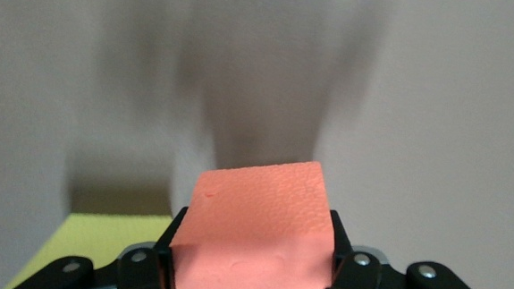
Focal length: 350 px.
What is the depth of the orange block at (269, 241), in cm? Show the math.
True span ≈ 5.6 cm
Opposite edges: (173, 249), (332, 237)
Span in the image = √((332 − 173)² + (249 − 237)²) = 159 px
Depth = focal length × true span / span in the image = 350 × 5.6 / 159 = 12.3 cm
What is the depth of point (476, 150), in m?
0.21
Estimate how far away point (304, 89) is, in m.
0.19
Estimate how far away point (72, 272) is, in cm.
10.4
